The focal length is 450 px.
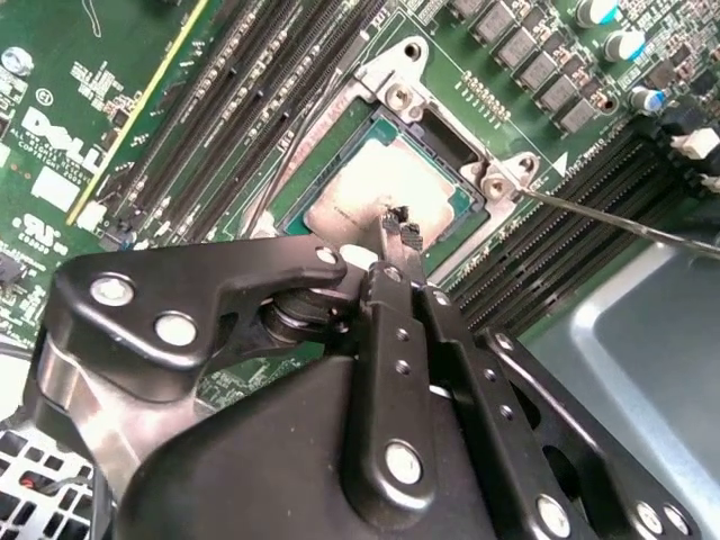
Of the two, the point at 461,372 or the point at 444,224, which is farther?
the point at 444,224

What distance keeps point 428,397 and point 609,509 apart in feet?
0.141

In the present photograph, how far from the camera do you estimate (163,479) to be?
5.2cm

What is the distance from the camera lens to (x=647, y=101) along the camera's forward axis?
0.141m

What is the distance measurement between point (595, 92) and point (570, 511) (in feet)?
0.434

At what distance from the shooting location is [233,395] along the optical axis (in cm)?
20.5

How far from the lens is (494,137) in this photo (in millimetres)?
153

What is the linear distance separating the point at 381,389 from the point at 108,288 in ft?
0.152

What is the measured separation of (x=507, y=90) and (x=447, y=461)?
12.1 cm

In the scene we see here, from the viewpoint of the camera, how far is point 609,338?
0.172m

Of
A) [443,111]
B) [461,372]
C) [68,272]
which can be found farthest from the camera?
[443,111]

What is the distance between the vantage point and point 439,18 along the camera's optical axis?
136 mm

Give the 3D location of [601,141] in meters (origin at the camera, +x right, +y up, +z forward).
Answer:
(0.085, 0.044, 0.155)

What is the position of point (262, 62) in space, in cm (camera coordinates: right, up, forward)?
(-3.0, 6.4, 13.9)

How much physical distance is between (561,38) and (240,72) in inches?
4.02

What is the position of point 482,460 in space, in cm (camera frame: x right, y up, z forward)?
(2.1, -3.3, 7.7)

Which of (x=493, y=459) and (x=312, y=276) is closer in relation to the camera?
(x=493, y=459)

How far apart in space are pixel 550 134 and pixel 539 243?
1.63 inches

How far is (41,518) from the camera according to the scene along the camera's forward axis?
0.675 feet

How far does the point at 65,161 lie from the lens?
0.503ft

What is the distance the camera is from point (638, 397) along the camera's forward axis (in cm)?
14.8

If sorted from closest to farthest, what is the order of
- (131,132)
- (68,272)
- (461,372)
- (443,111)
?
(68,272), (461,372), (131,132), (443,111)

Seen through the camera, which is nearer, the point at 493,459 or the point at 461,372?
the point at 493,459
